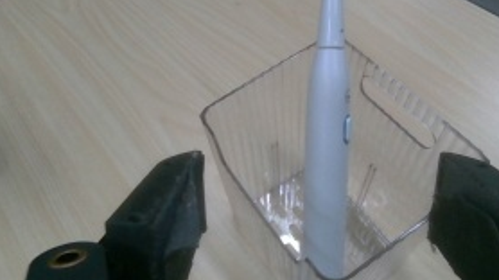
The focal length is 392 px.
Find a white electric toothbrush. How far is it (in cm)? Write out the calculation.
Position in the image: (327, 142)
Endpoints: (308, 106), (349, 108)
Size in the image = √((349 − 308)² + (108 − 106)²) = 41 px
Physical size ≈ 2.2 cm
Distance from the camera = focal length × physical size / size in the image = 392 × 2.2 / 41 = 21.0 cm
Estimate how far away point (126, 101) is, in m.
0.345
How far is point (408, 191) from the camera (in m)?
0.228
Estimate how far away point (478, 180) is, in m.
0.081
